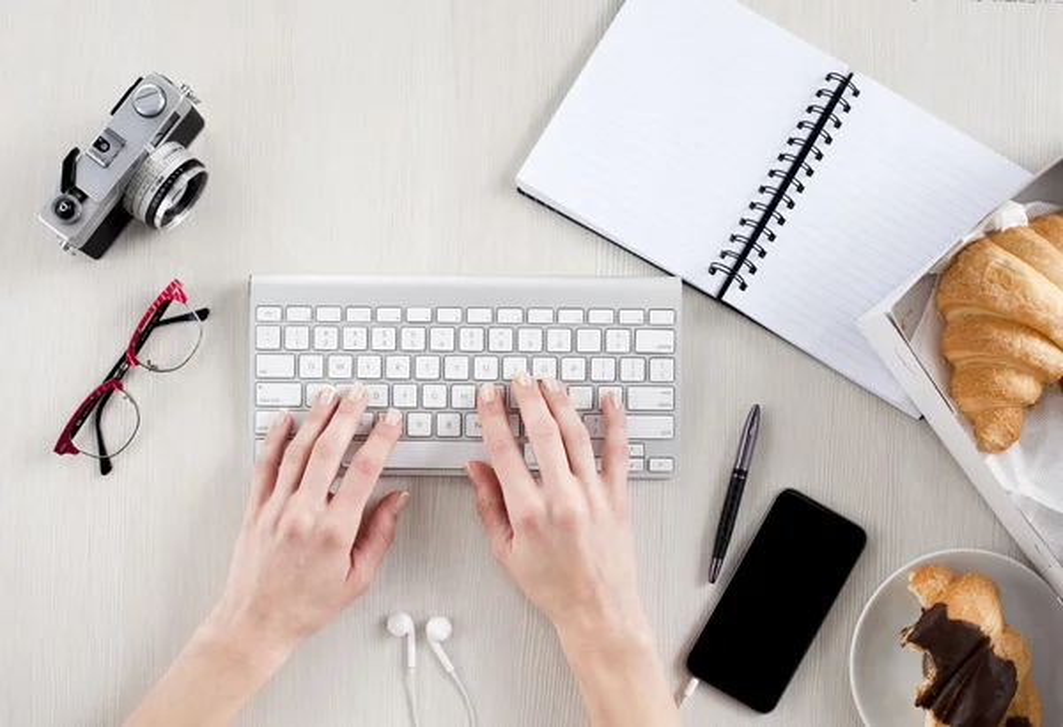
### Find the bigger object: the vintage film camera seen at (131, 169) or the white computer keyboard seen at (470, 353).
the white computer keyboard

### Before I go further, how long is the smartphone seen at (776, 601)?
~13.7 cm

### Not the length, the width: how wide is the black ballpoint pen seen at (734, 493)?
~1.0 cm

### length the black ballpoint pen seen at (734, 493) please
~11.9 cm

### Determine the length of the eyeglasses seen at (140, 353).
~12.5 cm

### Guess the length of the blank lined page seen at (870, 229).
~17.4 cm

### The smartphone seen at (776, 601): how wide?
~6.4 cm

